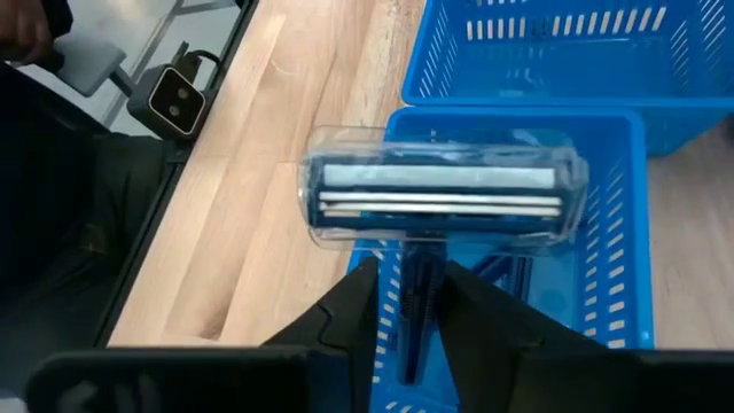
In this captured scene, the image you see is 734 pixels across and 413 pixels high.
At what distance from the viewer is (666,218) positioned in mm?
185

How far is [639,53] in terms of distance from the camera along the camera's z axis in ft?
0.742

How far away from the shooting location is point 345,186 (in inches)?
2.84

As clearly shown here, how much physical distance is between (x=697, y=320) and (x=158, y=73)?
37.0cm

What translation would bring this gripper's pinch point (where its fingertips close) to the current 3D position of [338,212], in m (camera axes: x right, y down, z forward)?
(-0.016, -0.018, -0.036)

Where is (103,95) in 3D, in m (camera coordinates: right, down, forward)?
(-1.165, -0.494, 1.610)

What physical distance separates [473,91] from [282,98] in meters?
0.155

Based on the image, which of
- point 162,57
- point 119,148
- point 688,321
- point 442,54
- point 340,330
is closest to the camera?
point 340,330

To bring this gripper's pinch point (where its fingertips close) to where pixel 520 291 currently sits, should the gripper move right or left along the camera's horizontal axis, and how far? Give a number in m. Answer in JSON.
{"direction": "right", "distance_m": 0.066}

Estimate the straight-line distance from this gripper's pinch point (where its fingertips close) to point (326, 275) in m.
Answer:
0.125

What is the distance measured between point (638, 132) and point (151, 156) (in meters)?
0.681

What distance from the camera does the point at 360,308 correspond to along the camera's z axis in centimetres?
7.2

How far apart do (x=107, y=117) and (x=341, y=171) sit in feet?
6.321

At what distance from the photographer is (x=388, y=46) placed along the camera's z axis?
11.80 inches

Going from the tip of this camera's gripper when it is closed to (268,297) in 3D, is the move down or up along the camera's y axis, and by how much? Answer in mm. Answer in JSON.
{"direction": "down", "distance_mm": 38}

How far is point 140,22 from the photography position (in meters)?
2.236

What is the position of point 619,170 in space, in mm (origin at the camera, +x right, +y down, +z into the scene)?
(108, -16, 157)

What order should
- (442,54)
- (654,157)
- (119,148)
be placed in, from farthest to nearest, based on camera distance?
(119,148)
(442,54)
(654,157)

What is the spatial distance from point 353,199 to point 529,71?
0.740 feet

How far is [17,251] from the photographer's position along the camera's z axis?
479 mm

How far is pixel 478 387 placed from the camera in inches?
2.86

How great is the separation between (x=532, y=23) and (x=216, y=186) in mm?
256

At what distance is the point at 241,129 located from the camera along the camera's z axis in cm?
30.8

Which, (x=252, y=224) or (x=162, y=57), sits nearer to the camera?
(x=252, y=224)

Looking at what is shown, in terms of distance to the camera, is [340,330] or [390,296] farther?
[390,296]

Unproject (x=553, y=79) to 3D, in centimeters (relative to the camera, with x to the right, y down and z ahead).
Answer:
(12.0, -8.3, 23.9)

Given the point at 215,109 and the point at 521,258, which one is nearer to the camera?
the point at 521,258
